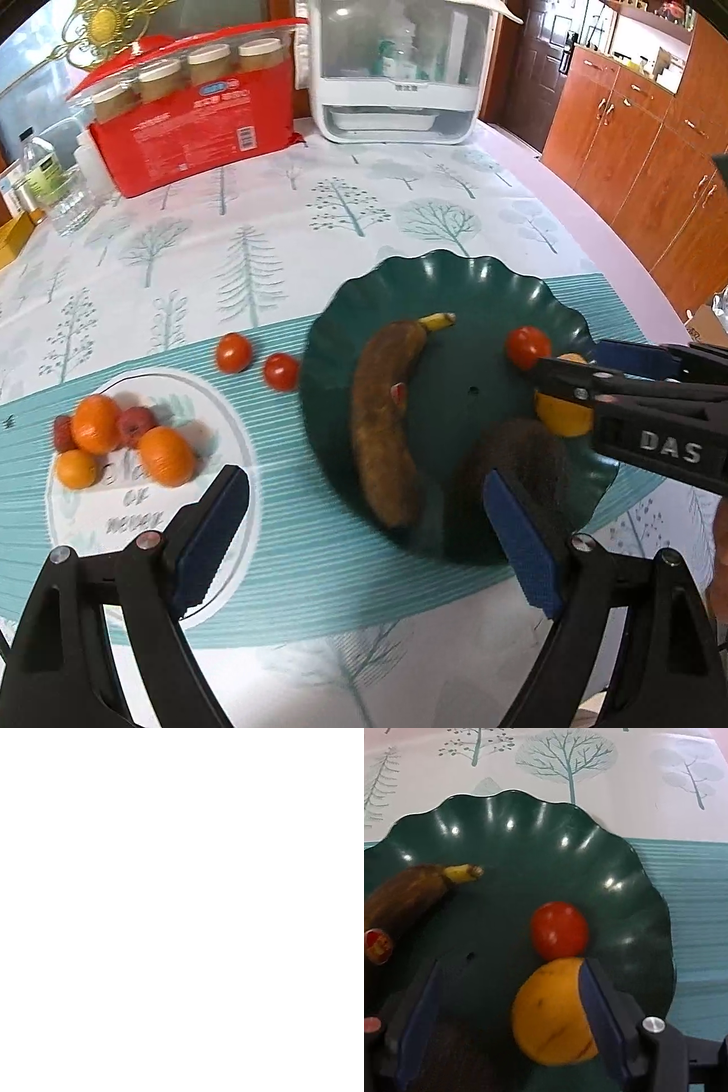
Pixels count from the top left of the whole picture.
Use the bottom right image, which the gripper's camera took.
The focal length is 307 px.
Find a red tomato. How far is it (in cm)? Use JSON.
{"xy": [560, 930], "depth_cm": 16.8}
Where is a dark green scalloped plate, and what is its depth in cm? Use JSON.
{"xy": [509, 827], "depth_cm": 22.3}
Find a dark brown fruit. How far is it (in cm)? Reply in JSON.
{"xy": [460, 1072], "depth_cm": 12.2}
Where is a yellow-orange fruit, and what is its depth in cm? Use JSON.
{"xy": [550, 1016], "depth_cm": 12.7}
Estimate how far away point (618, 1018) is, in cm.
7.9
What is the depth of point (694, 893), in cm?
19.5
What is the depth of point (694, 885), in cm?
19.8
